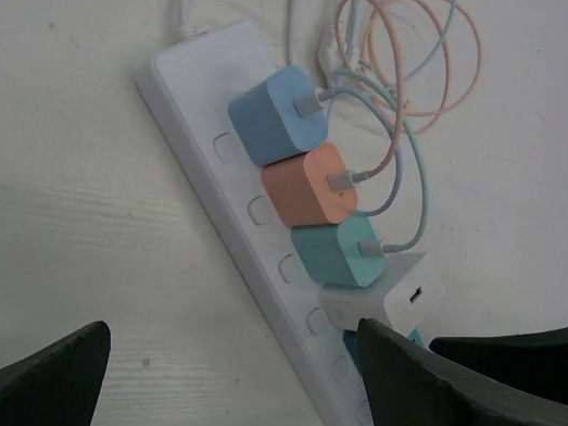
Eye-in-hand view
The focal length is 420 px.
Pulling the white adapter at [391, 299] to centre it in the picture: is the leading edge its left or right side?
A. right B. left
B
Once the picture is given a quarter turn to the left, is the white adapter at [391, 299] positioned lower or higher than the strip at [217, 110]?
A. higher B. lower
A
